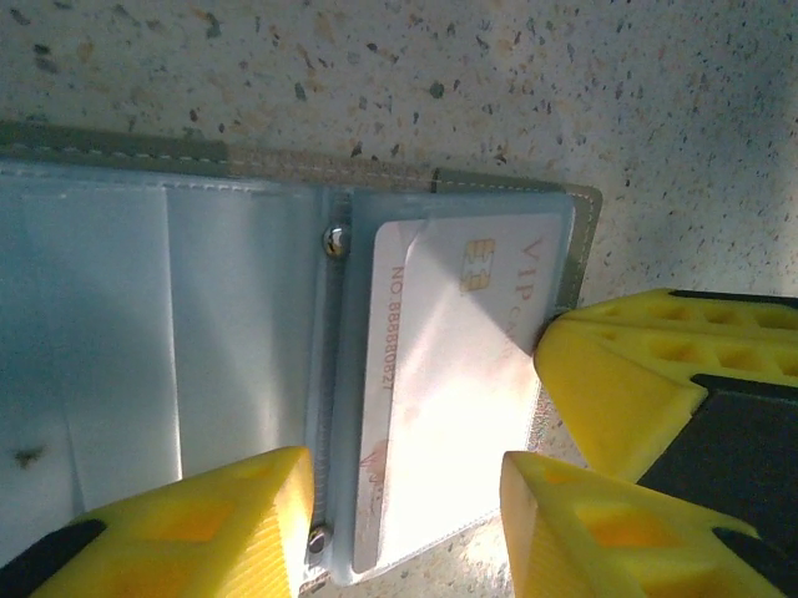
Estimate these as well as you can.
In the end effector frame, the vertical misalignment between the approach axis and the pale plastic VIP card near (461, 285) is 1 inch up.
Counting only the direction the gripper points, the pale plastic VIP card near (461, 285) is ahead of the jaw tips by 1 inch.
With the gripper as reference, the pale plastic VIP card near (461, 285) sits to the right.
